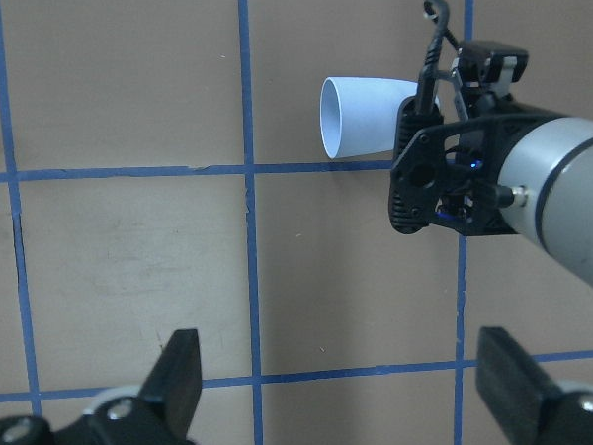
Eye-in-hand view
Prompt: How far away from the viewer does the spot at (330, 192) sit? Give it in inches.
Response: 20 inches

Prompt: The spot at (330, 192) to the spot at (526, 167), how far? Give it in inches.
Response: 11 inches

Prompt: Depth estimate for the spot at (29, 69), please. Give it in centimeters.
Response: 46 centimeters

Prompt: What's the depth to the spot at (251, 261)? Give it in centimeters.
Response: 51 centimeters

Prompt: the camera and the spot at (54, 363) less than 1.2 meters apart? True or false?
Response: true

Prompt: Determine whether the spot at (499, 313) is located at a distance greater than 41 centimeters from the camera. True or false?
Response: true

